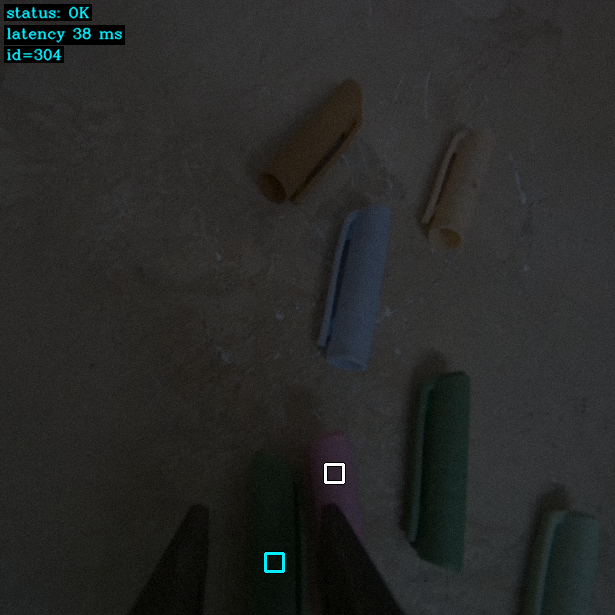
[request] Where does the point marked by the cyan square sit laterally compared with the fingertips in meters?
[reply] right by 0.004
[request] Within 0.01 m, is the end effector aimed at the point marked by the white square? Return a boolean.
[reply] False
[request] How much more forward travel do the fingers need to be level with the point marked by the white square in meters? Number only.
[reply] 0.014
